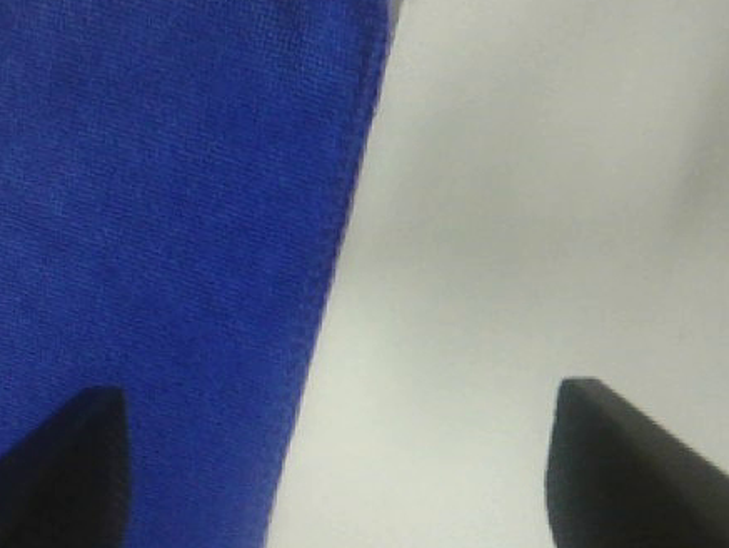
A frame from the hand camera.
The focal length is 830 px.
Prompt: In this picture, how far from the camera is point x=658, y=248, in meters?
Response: 0.18 m

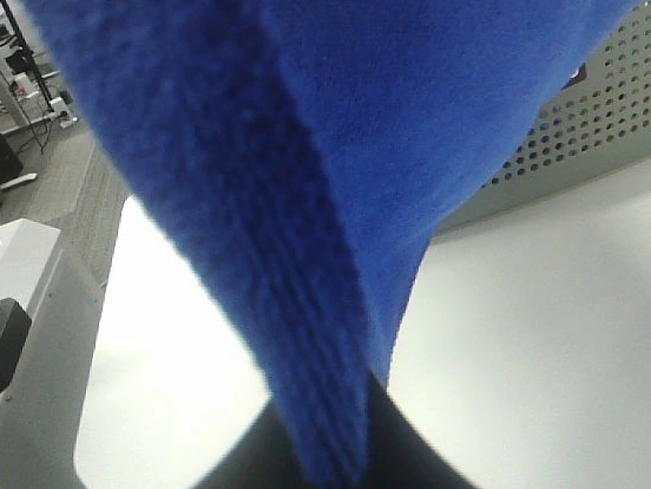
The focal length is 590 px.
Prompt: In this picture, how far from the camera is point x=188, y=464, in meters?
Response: 0.34 m

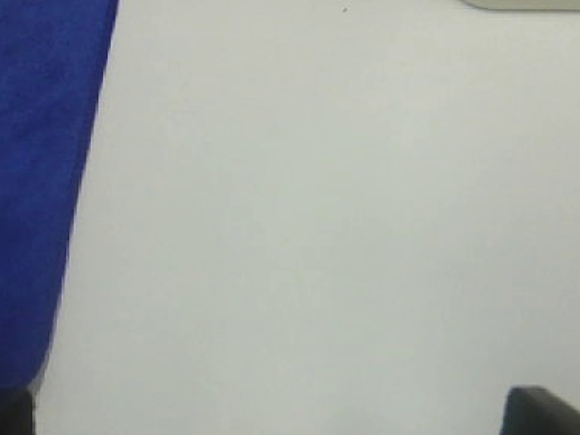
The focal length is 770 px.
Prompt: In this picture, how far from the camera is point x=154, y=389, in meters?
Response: 0.36 m

